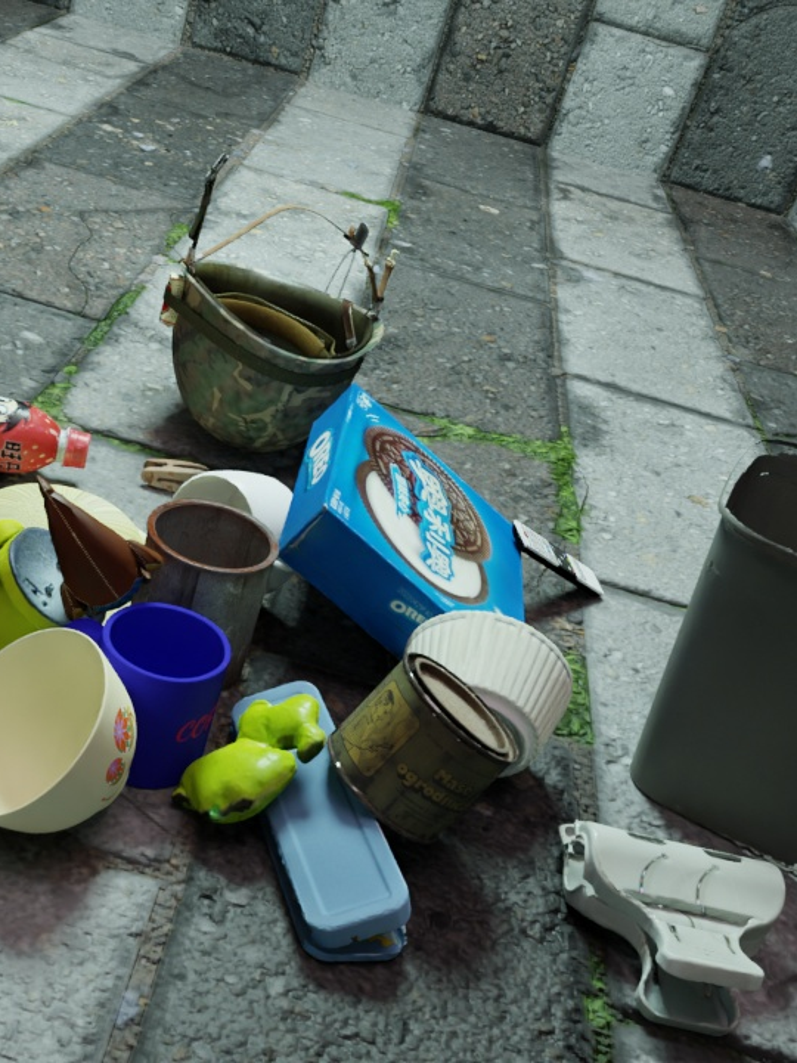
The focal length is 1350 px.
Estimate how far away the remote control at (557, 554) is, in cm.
113.4
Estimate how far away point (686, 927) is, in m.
0.756
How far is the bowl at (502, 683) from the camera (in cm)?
89.5
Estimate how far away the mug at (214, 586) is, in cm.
93.5
